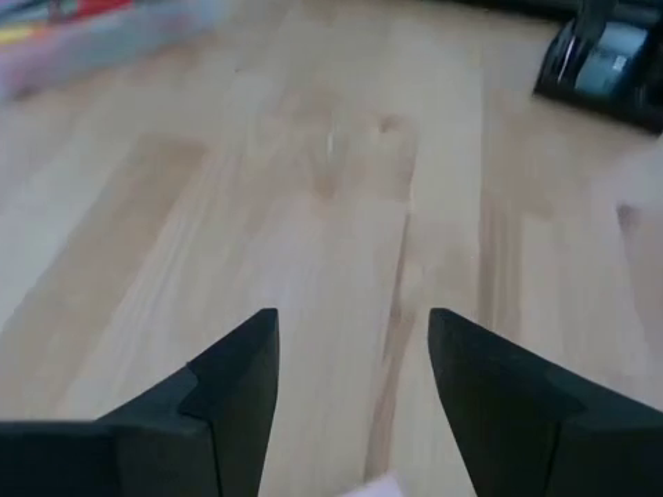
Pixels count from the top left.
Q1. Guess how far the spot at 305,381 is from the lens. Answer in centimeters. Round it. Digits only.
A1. 21

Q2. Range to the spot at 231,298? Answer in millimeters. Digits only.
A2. 237

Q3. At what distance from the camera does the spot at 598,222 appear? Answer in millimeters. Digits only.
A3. 299

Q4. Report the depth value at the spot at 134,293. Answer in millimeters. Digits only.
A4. 233

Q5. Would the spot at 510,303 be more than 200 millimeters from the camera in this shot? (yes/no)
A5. Yes.

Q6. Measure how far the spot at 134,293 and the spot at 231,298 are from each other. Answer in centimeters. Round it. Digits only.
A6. 5

